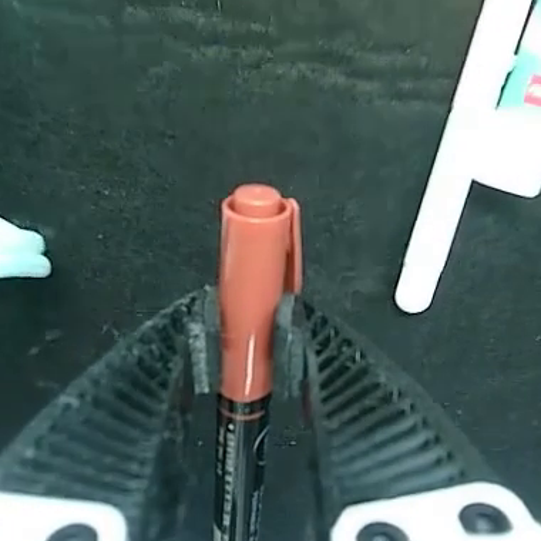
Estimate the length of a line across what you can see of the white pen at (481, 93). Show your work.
Actual size ≈ 1.4 cm
Opposite edges: (457, 85), (497, 99)
Apparent size = √((497 - 457)² + (99 - 85)²) = 42 px
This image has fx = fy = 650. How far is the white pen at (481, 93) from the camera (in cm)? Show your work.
Distance = focal length × actual size / apparent size = 650 × 1.4 / 42 = 21.7 cm
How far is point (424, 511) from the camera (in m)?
0.08
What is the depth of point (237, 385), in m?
0.14
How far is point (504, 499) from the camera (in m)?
0.08
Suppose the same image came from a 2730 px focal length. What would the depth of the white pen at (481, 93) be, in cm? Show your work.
Distance = focal length × actual size / apparent size = 2730 × 1.4 / 42 = 91.0 cm
